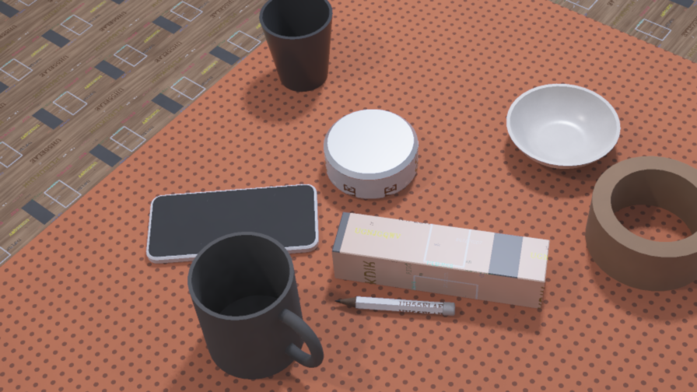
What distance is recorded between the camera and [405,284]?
83.1 centimetres

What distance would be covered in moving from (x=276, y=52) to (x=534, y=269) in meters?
0.33

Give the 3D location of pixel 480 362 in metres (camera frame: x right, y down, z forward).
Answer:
(0.104, 0.131, 0.789)

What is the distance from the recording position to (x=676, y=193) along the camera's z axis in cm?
85.0

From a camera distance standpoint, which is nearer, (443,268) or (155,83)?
(443,268)

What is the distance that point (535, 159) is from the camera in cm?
88.4

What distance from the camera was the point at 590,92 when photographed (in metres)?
0.93

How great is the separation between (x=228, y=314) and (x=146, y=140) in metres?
1.09

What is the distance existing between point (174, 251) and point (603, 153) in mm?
384

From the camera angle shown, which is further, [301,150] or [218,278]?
[301,150]

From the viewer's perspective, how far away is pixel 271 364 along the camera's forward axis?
0.78 meters

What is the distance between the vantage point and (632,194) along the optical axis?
2.836ft

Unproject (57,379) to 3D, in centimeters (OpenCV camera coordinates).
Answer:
(-23.3, 14.7, 80.2)

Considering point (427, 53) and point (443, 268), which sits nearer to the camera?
point (443, 268)

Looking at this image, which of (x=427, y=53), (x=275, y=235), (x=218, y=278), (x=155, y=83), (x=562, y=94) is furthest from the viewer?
(x=155, y=83)

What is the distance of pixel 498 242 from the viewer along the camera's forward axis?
812 mm

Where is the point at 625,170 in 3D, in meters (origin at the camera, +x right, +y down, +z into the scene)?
(0.232, -0.021, 0.841)

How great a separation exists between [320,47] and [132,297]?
29.2 centimetres

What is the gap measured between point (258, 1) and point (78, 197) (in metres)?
0.59

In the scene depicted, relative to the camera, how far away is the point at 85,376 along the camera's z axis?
0.80 m

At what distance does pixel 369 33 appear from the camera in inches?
40.89

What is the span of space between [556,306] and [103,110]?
1.29 meters

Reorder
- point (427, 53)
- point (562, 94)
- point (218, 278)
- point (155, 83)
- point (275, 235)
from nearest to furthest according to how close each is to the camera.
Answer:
point (218, 278)
point (275, 235)
point (562, 94)
point (427, 53)
point (155, 83)
